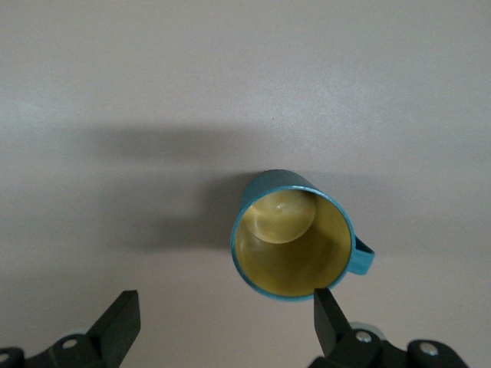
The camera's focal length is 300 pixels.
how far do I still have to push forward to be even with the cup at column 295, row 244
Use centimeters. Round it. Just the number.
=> 11
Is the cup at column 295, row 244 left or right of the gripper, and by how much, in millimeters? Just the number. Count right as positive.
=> 57
